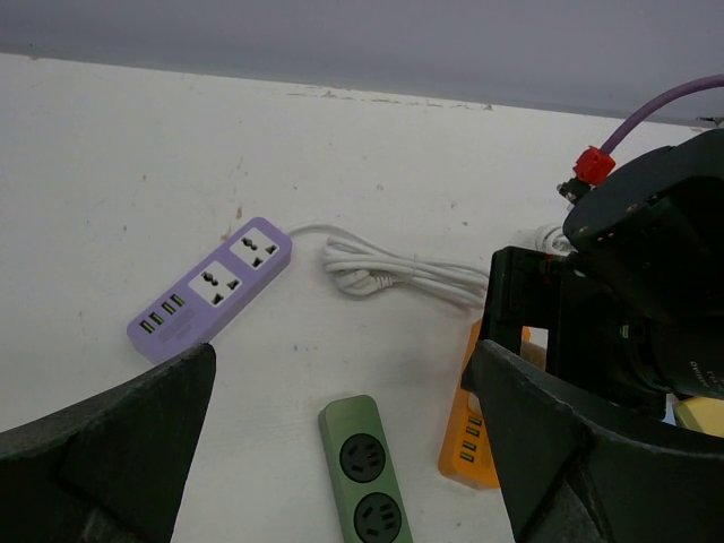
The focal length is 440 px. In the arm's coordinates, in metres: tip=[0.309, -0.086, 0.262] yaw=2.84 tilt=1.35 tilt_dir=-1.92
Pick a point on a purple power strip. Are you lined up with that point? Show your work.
Purple power strip: at (192, 311)
Spot straight below the gripper: (291, 447)
Gap right in the image ≈ -0.092 m
Gap up in the image ≈ 0.099 m
Image right, in the arm's axes = (cos(yaw), sin(yaw)) = (cos(2.84), sin(2.84)) = (-0.955, 0.297)
Image up, in the arm's axes = (-sin(yaw), cos(yaw)) = (-0.297, -0.955)
Move = gap right * image right + gap up * image up = -0.092 * (-0.955, 0.297) + 0.099 * (-0.297, -0.955) = (0.058, -0.122) m
Goal = tip + move = (0.309, -0.086) + (0.058, -0.122) = (0.367, -0.208) m
Length of the move = sqrt(0.058^2 + (-0.122)^2) = 0.135 m
Lined up (within 0.02 m)? 0.135 >= 0.02, so no
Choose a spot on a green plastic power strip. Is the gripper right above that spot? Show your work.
Green plastic power strip: at (368, 497)
Spot straight below the gripper: (291, 447)
Gap right in the image ≈ 0.059 m
Gap up in the image ≈ -0.038 m
Image right, in the arm's axes = (cos(yaw), sin(yaw)) = (cos(2.84), sin(2.84)) = (-0.955, 0.297)
Image up, in the arm's axes = (-sin(yaw), cos(yaw)) = (-0.297, -0.955)
Move = gap right * image right + gap up * image up = 0.059 * (-0.955, 0.297) + (-0.038) * (-0.297, -0.955) = (-0.045, 0.054) m
Goal = tip + move = (0.309, -0.086) + (-0.045, 0.054) = (0.264, -0.032) m
Length of the move = sqrt((-0.045)^2 + 0.054^2) = 0.070 m
Lined up (within 0.02 m)? 0.070 >= 0.02, so no
